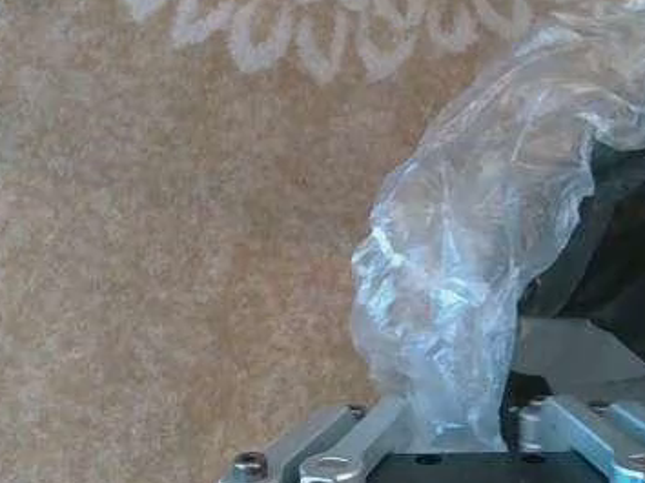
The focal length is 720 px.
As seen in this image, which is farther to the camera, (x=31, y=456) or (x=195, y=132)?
(x=195, y=132)

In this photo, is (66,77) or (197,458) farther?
(66,77)

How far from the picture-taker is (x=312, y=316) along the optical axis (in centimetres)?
44.2

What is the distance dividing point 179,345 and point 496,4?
0.310 metres

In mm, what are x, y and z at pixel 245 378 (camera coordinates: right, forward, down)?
(-44, 435, 80)

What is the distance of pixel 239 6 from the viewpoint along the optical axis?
0.502m

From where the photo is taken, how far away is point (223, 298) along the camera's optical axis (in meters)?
0.449

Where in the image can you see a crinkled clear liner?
(573,146)

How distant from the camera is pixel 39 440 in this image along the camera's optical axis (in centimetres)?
43.5

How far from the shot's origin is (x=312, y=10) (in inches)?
19.60

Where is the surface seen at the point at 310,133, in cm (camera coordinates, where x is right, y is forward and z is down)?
(-0.6, 47.4, -7.0)

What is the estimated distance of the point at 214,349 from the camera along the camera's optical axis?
441mm

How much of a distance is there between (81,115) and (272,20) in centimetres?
13.9

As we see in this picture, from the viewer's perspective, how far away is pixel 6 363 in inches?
17.63

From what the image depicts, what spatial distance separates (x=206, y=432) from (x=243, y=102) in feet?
0.684

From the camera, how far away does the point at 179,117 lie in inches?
19.00

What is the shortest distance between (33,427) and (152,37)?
256mm

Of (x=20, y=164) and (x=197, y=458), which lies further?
(x=20, y=164)
